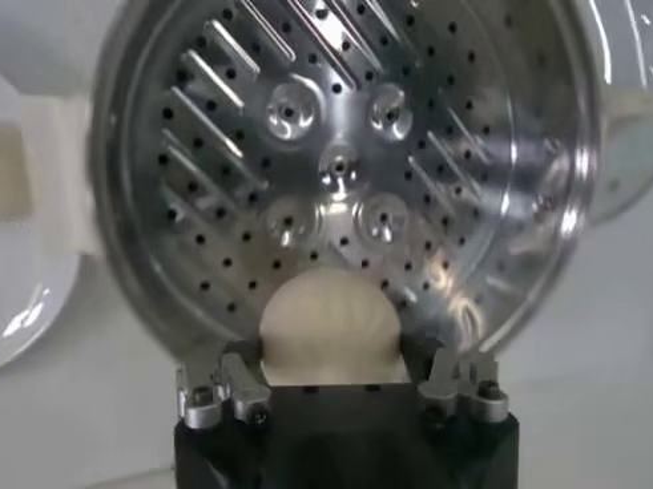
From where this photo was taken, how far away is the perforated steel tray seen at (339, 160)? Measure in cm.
I'd say 30 cm.

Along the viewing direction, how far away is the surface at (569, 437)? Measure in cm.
Around 51 cm.

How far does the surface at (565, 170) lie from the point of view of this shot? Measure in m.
It's 0.28 m away.

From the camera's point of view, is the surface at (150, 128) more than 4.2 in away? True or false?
True

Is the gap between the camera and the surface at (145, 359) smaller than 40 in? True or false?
True

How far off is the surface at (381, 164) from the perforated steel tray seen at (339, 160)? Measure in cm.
About 3 cm, straight-line.

